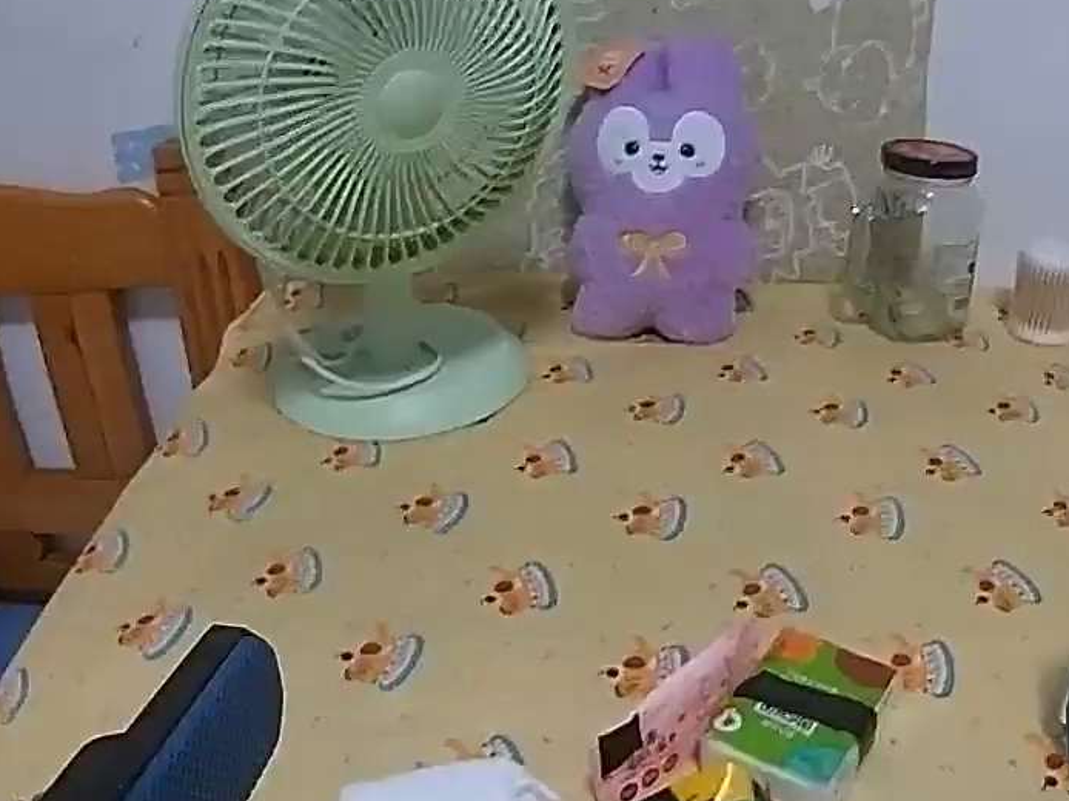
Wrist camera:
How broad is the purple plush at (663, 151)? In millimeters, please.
126 mm
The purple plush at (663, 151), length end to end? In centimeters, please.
22.0 cm
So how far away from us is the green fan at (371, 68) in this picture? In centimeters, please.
42.4 cm
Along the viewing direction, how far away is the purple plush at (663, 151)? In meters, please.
0.657 m
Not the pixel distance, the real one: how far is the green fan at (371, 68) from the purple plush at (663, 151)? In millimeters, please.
271 mm
